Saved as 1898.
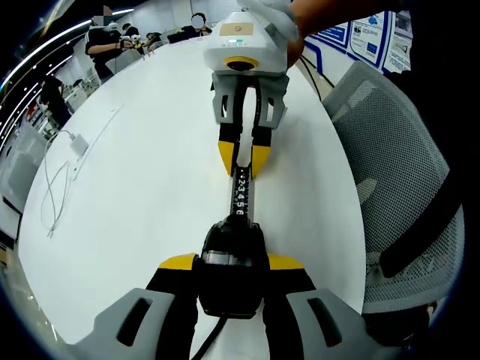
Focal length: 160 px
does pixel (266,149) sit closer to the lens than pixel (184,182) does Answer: Yes.
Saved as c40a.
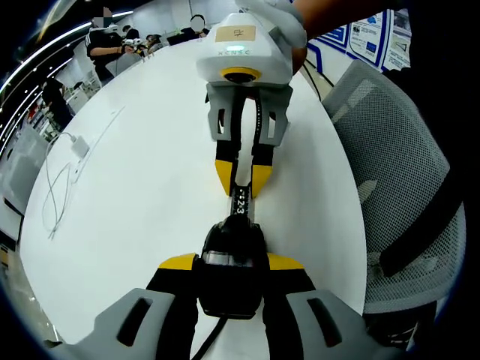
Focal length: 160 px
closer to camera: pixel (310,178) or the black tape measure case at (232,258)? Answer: black tape measure case at (232,258)
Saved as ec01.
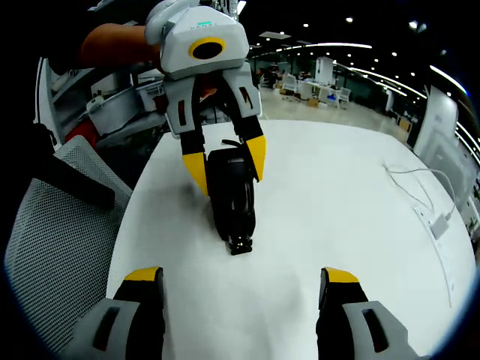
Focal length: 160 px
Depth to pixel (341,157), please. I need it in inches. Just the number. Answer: 12.7
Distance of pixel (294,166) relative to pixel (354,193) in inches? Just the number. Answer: 4.9
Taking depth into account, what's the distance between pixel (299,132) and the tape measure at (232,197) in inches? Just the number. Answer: 14.4
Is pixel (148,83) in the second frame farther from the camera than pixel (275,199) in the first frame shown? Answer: Yes.
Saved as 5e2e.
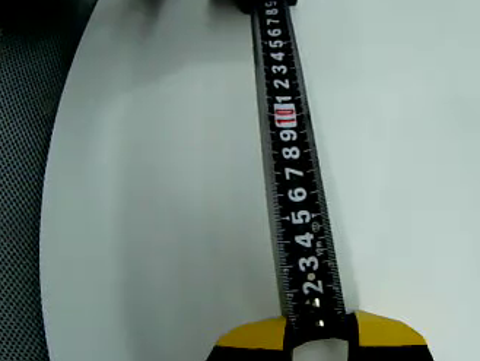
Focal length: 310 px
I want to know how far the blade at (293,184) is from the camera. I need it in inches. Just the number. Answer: 4.8
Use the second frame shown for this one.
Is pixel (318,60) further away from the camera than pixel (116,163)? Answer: Yes.
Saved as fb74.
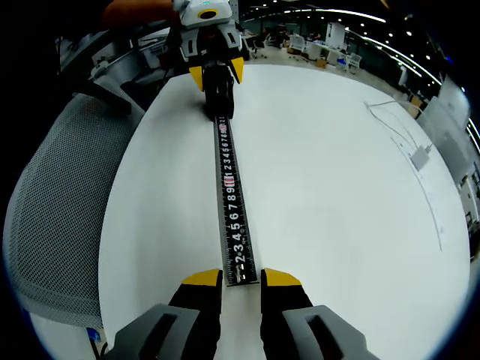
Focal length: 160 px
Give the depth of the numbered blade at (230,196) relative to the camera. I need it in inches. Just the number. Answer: 6.1
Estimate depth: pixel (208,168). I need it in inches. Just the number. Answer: 7.3
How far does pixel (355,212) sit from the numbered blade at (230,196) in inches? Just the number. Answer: 5.7
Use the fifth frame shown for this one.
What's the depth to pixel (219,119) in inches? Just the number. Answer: 8.7
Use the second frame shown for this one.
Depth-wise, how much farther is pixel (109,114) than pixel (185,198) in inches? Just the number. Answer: 6.6
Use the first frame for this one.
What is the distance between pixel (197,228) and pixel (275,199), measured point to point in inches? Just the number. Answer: 4.1
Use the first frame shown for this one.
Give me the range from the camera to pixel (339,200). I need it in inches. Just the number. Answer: 7.7
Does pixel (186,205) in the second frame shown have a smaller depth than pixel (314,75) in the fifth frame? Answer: Yes.
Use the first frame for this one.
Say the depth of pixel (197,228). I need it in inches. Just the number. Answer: 7.1
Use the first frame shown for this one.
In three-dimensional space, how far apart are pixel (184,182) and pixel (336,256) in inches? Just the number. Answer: 9.0
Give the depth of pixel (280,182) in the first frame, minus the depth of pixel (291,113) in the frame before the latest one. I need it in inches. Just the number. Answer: 3.1
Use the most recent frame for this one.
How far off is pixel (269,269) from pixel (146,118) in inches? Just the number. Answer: 13.9
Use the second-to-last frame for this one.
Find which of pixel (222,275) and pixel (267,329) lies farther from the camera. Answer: pixel (222,275)
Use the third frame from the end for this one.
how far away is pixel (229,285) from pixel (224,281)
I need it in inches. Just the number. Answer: 0.3
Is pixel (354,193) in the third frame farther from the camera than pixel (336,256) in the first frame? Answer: Yes.
